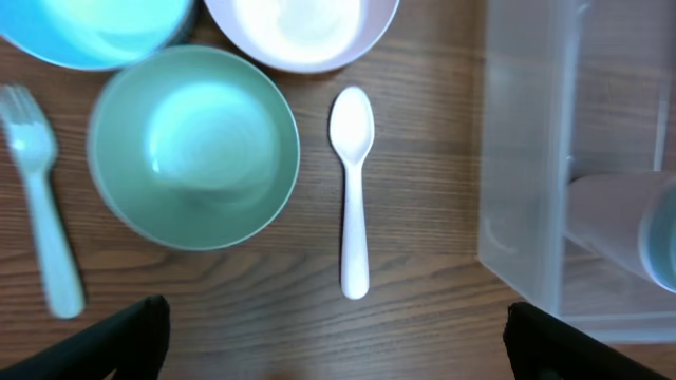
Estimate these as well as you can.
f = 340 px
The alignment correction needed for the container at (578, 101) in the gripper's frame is 197 millimetres to the right and 15 millimetres up.
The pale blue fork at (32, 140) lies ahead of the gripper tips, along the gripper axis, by 143 millimetres.
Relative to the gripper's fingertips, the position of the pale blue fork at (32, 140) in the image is higher.
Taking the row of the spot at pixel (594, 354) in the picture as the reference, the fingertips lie above it.
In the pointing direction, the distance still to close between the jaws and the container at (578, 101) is 213 millimetres.
